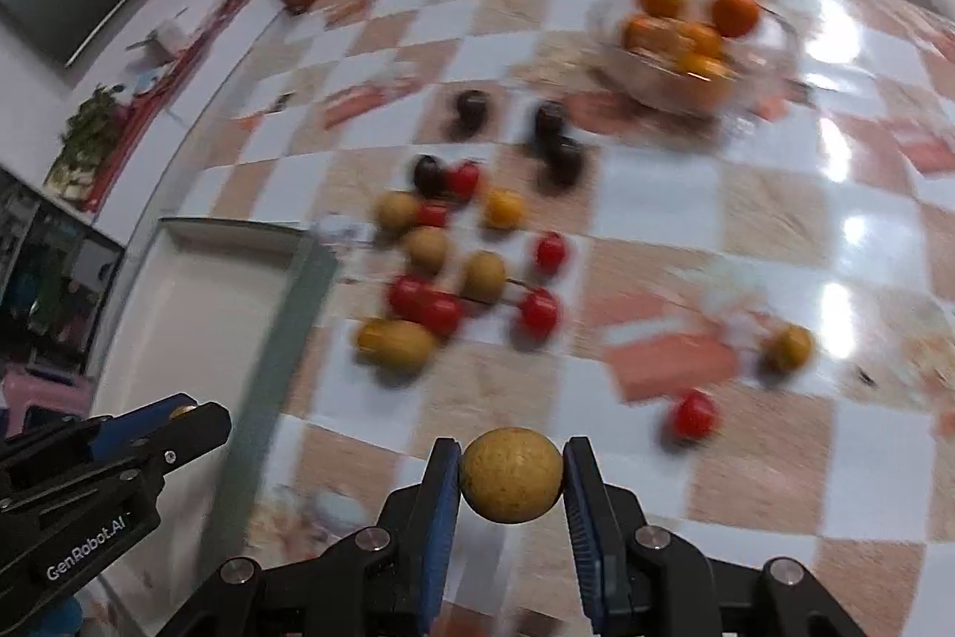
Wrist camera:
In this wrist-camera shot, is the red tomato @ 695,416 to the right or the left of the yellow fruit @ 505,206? right
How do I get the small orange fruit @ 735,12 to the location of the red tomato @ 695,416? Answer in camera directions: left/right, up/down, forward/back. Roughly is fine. 61 millimeters left; 228 millimeters down; 24 millimeters back
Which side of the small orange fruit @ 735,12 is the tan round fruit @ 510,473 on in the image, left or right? left
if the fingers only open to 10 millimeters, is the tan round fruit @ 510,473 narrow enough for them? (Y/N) N
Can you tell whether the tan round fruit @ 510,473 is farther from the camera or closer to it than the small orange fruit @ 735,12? closer
